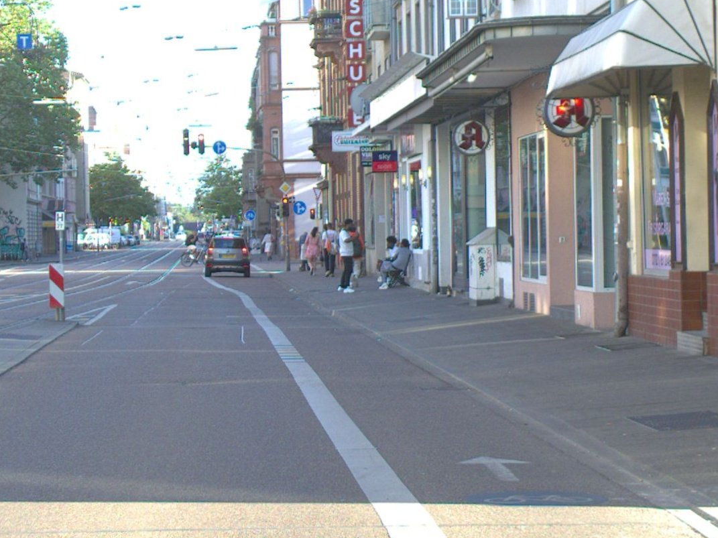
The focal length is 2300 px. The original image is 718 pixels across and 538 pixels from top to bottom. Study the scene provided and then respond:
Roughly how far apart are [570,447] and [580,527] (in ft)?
14.8

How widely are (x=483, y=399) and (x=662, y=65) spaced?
12.5 ft

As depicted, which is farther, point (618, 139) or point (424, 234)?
point (424, 234)

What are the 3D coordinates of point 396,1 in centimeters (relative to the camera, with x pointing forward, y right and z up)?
(6117, 100, 706)

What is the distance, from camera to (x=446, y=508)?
12.2 metres

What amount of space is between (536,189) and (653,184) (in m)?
10.4

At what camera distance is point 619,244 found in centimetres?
2935

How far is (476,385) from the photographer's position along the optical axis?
22414 mm

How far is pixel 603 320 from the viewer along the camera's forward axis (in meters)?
30.2

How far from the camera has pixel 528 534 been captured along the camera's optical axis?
36.1 feet

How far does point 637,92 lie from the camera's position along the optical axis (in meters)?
26.5

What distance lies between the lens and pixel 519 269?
39681 millimetres

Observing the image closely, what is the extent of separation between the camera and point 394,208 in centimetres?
6904

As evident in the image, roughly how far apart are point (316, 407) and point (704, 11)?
5.73 metres

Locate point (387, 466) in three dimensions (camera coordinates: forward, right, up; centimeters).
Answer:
(1456, 18, -125)

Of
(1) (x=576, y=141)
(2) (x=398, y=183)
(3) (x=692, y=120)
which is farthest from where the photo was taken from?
(2) (x=398, y=183)

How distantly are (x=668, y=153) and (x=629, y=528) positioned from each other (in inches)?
607

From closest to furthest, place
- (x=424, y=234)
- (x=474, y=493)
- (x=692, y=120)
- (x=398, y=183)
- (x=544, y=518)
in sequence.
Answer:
(x=544, y=518) → (x=474, y=493) → (x=692, y=120) → (x=424, y=234) → (x=398, y=183)

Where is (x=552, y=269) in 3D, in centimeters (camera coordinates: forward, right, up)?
(3543, 296, 0)

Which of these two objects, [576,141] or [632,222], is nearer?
[632,222]

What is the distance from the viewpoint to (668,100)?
26.5 meters

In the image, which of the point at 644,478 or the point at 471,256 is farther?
the point at 471,256

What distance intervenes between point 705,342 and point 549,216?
39.7 ft
